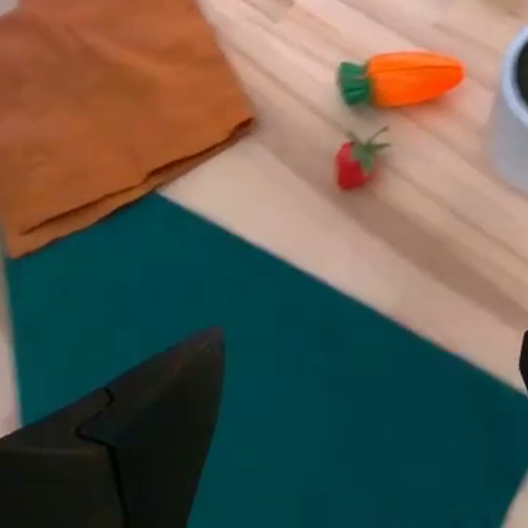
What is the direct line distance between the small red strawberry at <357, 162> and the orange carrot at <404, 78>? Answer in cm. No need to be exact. around 7 centimeters
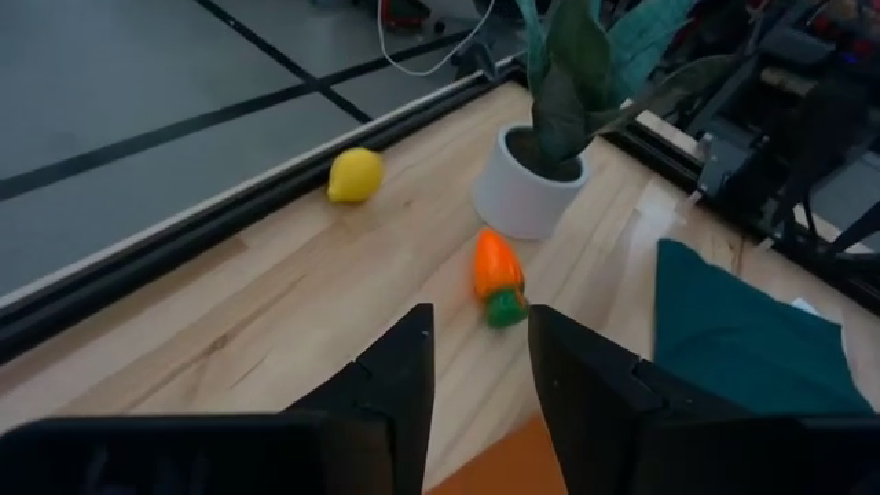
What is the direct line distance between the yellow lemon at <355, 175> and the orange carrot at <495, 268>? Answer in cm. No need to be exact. around 14 centimeters
